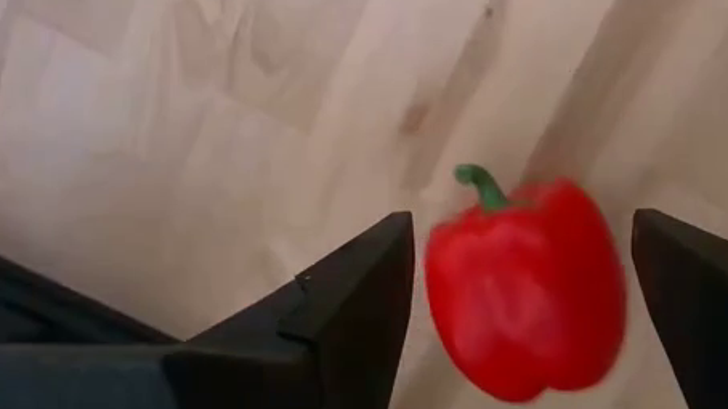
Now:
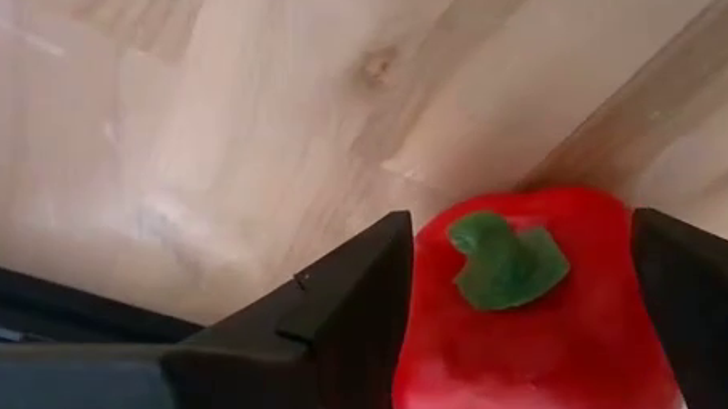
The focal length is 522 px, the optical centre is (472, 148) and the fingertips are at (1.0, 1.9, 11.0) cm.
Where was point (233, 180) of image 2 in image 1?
[326, 217]
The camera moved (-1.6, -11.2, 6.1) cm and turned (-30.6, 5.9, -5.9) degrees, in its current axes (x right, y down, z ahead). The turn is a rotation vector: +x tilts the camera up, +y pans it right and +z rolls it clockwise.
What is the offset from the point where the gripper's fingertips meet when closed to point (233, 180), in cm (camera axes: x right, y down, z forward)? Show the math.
Match in image 1: (326, 217)
Lens distortion: small
With the camera's turn undone = (326, 217) rotated by (30.6, -5.9, 5.9) degrees = (258, -99)
Parallax in y = -99 - 180 = -279 px
Pixels from centre = -99 - 148 = -247 px
Depth = (focal length * move down - pixels from centre * move ahead) / parallax = (522 * (-11.2) - (-247) * 6.1) / (-279) = (-5846.4 - (-1506.7)) / (-279) = -4339.7 / (-279) = 15.6 cm
Right of the camera = (x - centre x) * depth / focal length = (233 - 472) * 15.6 / 522 = -7.1 cm
Down from the camera = (y - centre y) * depth / focal length = (180 - 148) * 15.6 / 522 = 1.0 cm
Offset = (right, down, depth) - fingertips = (-7.1, 1.0, 15.6) - (1.0, 1.9, 11.0) = (-8.1, -0.9, 4.6) cm
If I closed now, would that point be between the fingertips? no
